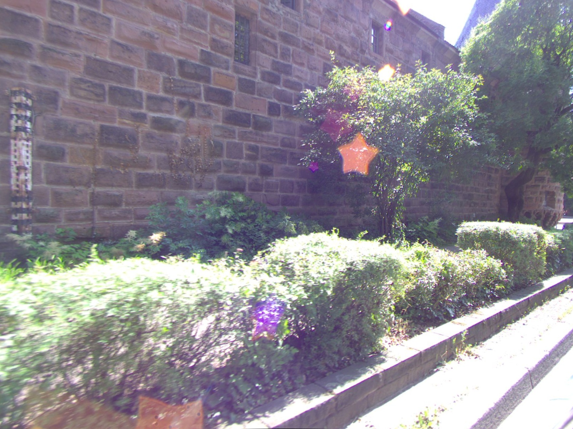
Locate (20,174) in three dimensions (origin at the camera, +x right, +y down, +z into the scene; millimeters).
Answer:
(-4731, -682, 6312)

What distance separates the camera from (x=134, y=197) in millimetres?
7766

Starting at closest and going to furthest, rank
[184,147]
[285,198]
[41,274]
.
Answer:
[41,274], [184,147], [285,198]

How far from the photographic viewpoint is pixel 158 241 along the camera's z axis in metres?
7.30

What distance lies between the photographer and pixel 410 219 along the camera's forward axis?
44.0ft

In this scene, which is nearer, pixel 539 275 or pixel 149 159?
pixel 539 275

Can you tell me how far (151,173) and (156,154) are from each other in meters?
0.43

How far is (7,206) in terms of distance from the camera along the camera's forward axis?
6.34m

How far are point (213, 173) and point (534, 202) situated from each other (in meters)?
22.5

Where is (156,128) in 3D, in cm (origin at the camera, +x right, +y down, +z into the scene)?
(-295, -188, 806)

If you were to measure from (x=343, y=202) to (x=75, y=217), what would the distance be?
834 cm

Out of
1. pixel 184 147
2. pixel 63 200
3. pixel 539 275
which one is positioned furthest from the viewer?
pixel 184 147

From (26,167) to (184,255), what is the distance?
10.4ft

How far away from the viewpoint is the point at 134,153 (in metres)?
7.71

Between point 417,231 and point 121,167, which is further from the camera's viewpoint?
point 417,231

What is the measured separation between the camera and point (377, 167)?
10.0 metres

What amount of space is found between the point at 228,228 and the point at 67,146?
3547 mm

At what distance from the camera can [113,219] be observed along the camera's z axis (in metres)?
7.53

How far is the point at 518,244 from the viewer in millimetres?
5443

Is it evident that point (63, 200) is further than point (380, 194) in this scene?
No

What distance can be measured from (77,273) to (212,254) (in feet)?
9.64

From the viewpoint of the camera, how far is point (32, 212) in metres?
6.53

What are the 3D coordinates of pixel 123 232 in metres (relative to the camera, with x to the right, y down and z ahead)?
(-3.49, 0.38, 7.64)
